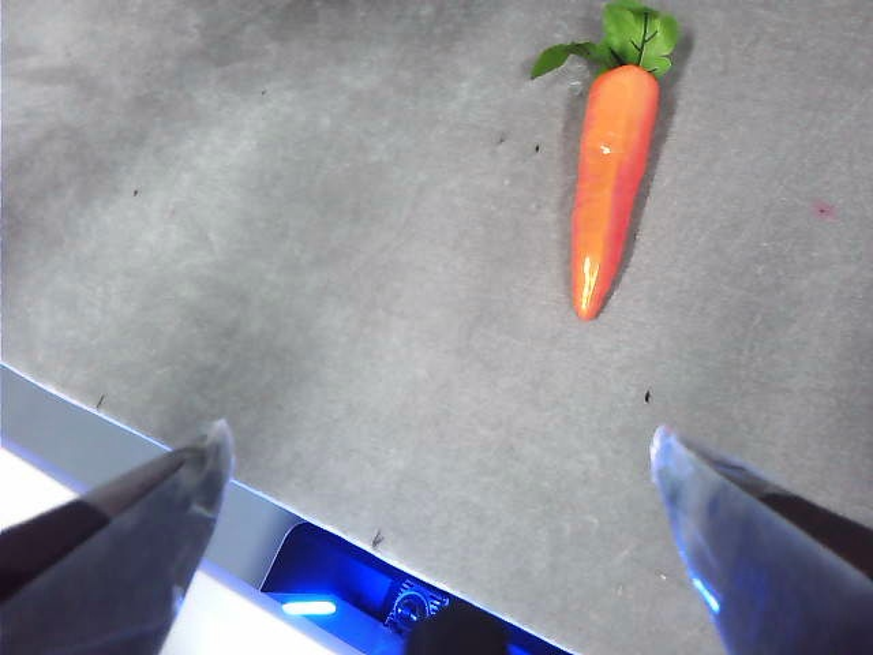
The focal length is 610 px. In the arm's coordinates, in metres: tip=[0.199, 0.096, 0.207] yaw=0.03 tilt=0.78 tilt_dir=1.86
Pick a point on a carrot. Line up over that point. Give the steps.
Carrot: pixel (641, 34)
Where the gripper would land: (540, 518)
Error right in the picture ≈ 0.074 m
Error up in the picture ≈ 0.255 m
Picture right, in the arm's axes = (cos(yaw), sin(yaw)) = (cos(0.03), sin(0.03)) = (1.000, 0.030)
Picture up, in the arm's axes = (-sin(yaw), cos(yaw)) = (-0.030, 1.000)
Move = error right · picture right + error up · picture up = 0.074 · (1.000, 0.030) + 0.255 · (-0.030, 1.000) = (0.066, 0.257) m
New position = tip + move = (0.199, 0.096) + (0.066, 0.257) = (0.265, 0.353) m
Distance to move = √(0.066² + 0.257²) = 0.265 m
Lined up already (within 0.02 m)? 0.265 ≥ 0.02, so no
